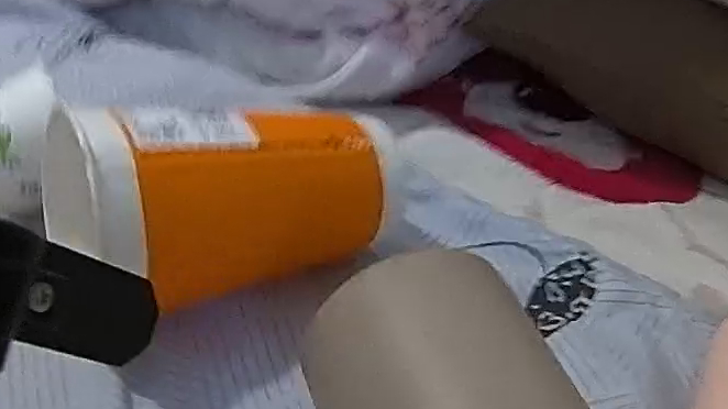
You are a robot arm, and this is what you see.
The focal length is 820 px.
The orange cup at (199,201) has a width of 2.8 inches.
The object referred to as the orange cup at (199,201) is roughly 5.5 inches long.
